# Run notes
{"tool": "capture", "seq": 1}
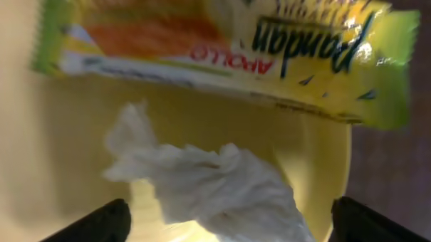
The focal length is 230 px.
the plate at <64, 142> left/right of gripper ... left
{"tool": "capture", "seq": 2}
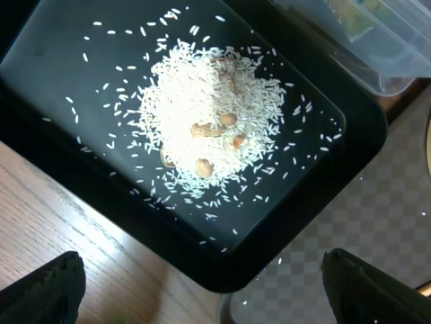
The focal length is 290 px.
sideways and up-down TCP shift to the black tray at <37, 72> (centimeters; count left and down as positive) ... 13, -4
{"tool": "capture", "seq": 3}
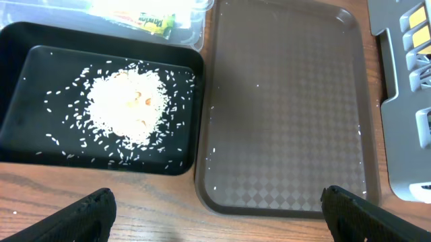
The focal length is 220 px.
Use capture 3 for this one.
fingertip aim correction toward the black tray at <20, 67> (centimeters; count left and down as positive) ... 28, 0
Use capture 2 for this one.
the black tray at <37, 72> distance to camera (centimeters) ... 23
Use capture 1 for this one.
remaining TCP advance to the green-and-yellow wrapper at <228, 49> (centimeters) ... 2
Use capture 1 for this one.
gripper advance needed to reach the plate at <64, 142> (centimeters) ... 1
